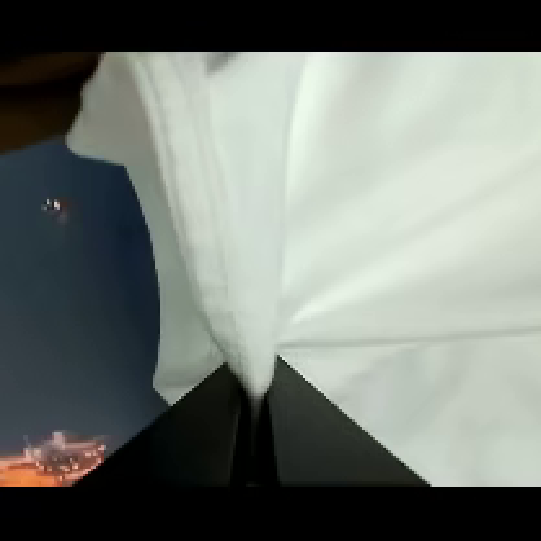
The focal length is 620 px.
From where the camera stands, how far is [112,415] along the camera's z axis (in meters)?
0.283

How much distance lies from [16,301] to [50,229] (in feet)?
0.127

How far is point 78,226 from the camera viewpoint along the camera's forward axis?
0.242 m

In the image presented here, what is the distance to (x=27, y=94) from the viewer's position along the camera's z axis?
0.644 ft

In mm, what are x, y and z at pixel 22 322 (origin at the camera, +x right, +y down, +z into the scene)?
(-106, 22, 263)

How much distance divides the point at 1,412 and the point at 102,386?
0.166 feet

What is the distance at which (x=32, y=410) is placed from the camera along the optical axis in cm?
28.1

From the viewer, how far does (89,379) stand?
0.901ft

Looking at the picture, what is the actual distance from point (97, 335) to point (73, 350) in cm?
1.4

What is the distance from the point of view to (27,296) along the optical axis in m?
0.257

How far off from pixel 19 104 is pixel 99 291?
8.4cm

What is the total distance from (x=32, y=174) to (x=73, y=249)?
0.109 feet

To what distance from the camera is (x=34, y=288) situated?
25.5 cm

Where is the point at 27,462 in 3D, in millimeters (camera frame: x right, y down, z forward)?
(-116, 91, 291)

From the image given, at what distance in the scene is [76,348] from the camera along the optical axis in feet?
0.878

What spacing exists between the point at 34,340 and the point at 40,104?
0.110 m

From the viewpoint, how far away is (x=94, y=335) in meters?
0.264

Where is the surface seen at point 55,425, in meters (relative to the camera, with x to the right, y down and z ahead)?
(-0.100, 0.072, 0.284)
